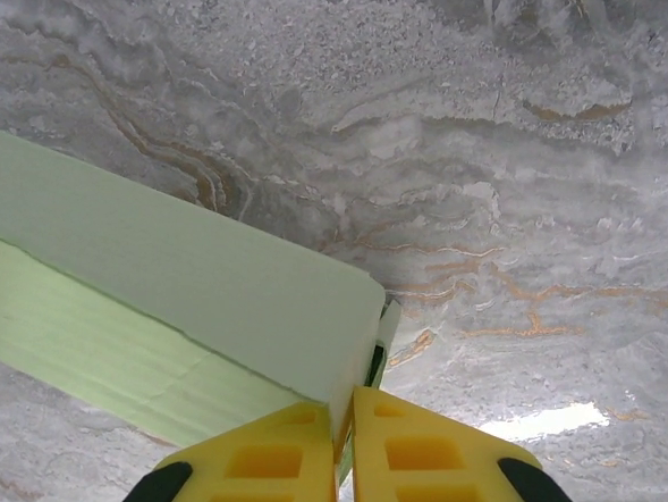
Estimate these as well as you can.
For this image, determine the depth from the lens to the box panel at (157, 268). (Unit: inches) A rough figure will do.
4

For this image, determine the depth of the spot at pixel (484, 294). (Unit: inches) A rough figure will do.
7

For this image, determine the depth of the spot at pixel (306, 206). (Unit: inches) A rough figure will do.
8

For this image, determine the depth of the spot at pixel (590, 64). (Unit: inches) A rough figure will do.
7

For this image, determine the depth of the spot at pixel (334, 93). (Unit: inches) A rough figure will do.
8

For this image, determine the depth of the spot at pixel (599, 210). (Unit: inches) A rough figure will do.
7

